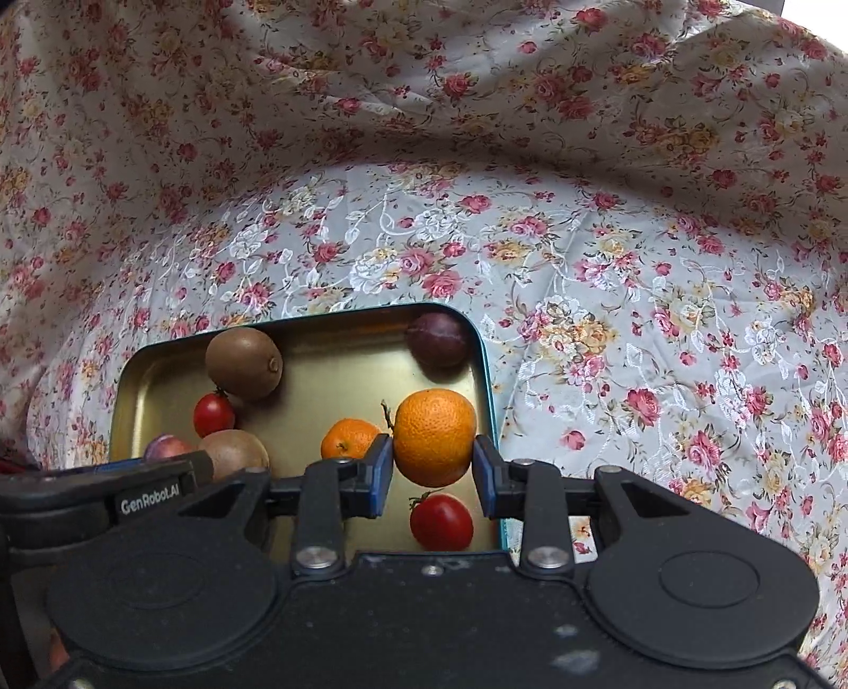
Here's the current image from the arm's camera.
Question: If this scene were split into depth-ordered layers for compositing, would the layer for the orange at (434, 422) sit above the layer for the tomato at (440, 520)?
Answer: yes

Question: Which way should the floral cloth at (619, 183) be pushed to move it toward the middle of the photo, left or right?
Answer: left

